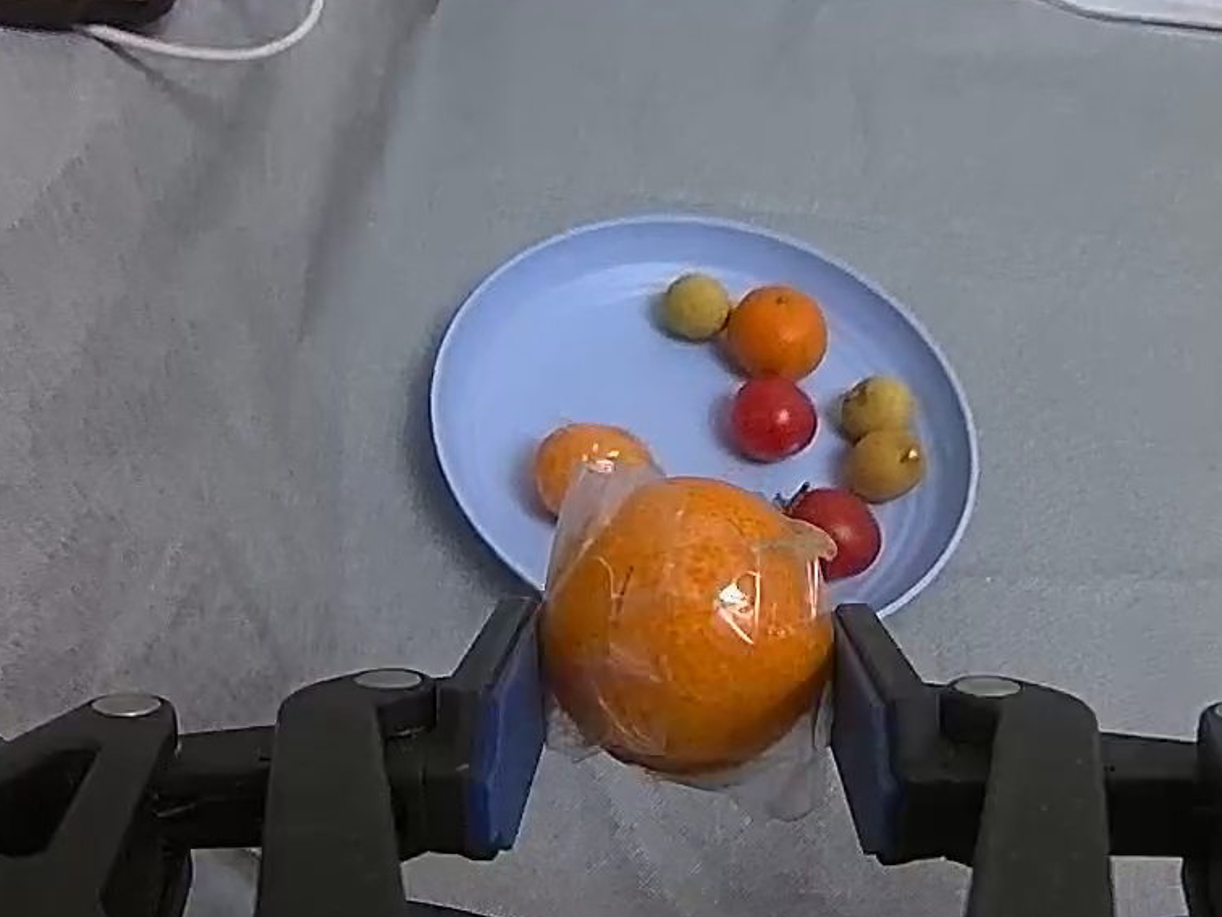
Question: Does the orange fruit seen at (687, 641) measure less than 0.01 metres from side to side?
Answer: No

Question: Which object has the greater depth, the light blue plate seen at (561, 333) or the orange fruit seen at (687, 641)?
Answer: The light blue plate

